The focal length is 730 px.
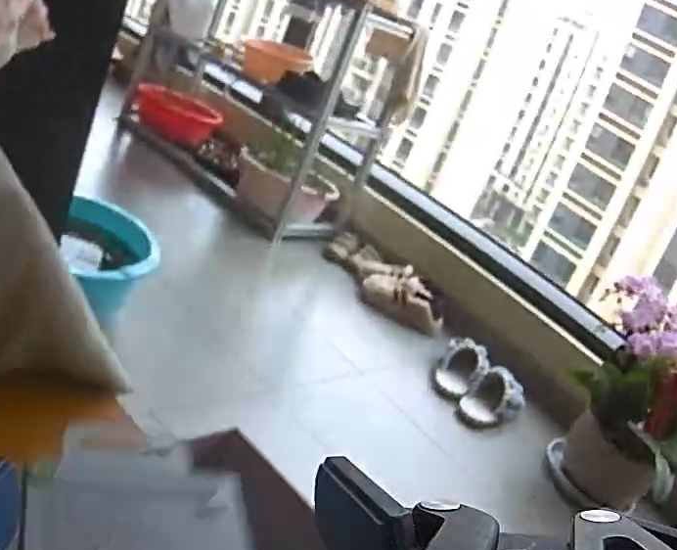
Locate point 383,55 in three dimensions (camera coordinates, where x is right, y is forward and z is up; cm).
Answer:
(16.1, 222.7, 68.0)

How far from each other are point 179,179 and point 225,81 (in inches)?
23.73

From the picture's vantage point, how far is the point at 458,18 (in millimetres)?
2353

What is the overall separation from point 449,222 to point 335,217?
38.2 centimetres

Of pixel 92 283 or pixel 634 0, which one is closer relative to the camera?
pixel 92 283

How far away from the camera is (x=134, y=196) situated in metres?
2.102

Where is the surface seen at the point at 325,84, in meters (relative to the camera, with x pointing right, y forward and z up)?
(-0.025, 2.067, 0.544)

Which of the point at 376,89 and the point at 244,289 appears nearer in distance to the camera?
the point at 244,289

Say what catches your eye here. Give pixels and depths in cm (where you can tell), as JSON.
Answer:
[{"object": "teal basin", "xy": [114, 255]}, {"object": "flower pot", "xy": [642, 431], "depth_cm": 153.9}]

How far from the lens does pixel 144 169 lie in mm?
2327

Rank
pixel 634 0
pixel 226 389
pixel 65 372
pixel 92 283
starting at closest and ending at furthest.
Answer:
pixel 65 372 → pixel 92 283 → pixel 226 389 → pixel 634 0

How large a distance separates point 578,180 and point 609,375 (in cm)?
78.6

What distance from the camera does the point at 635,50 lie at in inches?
81.17

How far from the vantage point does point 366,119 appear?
2276 mm

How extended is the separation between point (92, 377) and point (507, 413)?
5.035 feet

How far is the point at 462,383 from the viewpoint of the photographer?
6.014 feet

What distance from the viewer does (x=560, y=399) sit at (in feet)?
6.322

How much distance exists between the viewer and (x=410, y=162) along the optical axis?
2449 mm
